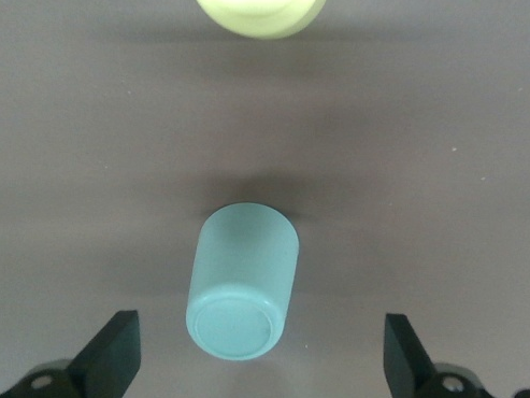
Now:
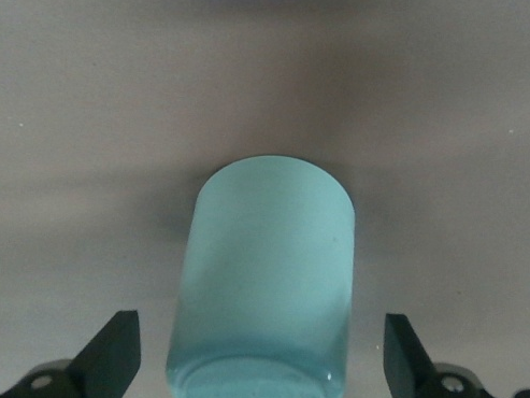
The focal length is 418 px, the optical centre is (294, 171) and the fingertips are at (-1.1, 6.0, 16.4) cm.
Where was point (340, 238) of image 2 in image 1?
[289, 253]
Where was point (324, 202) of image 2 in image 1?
[281, 234]
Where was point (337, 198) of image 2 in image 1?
[289, 233]
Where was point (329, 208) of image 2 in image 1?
[284, 237]
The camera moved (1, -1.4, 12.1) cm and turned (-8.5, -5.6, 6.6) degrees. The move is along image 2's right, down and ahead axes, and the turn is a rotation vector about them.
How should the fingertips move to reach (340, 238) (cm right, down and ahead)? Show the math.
Same point in image 1: (289, 253)
Lens distortion: small
Corrected for the turn = (289, 253) rotated by (8.5, 5.6, -6.6) degrees = (335, 188)
Shift in y = 188 - 238 = -50 px
Pixels from centre = 188 - 171 = 17 px
Depth = (focal length * move down - pixels from centre * move ahead) / shift = (418 * (-1.4) - 17 * 12.1) / (-50) = (-585.2 - 205.7) / (-50) = -790.9 / (-50) = 15.8 cm
Right of the camera = (x - centre x) * depth / focal length = (340 - 294) * 15.8 / 418 = 1.7 cm
Down from the camera = (y - centre y) * depth / focal length = (238 - 171) * 15.8 / 418 = 2.5 cm
From the fingertips = (right, down, depth) - fingertips = (1.7, 2.5, 15.8) - (-1.1, 6.0, 16.4) = (2.8, -3.5, -0.6) cm
Between the fingers? no
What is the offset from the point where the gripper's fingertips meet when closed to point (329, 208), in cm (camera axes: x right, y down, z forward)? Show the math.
Same point in image 1: (284, 237)
Lens distortion: small
Corrected for the turn = (284, 237) rotated by (8.5, 5.6, -6.6) degrees = (329, 173)
Shift in y = 173 - 208 = -35 px
Pixels from centre = 173 - 171 = 2 px
Depth = (focal length * move down - pixels from centre * move ahead) / shift = (418 * (-1.4) - 2 * 12.1) / (-35) = (-585.2 - 24.2) / (-35) = -609.4 / (-35) = 17.4 cm
Right of the camera = (x - centre x) * depth / focal length = (329 - 294) * 17.4 / 418 = 1.5 cm
Down from the camera = (y - centre y) * depth / focal length = (208 - 171) * 17.4 / 418 = 1.5 cm
From the fingertips = (right, down, depth) - fingertips = (1.5, 1.5, 17.4) - (-1.1, 6.0, 16.4) = (2.6, -4.5, 1.0) cm
Between the fingers? no
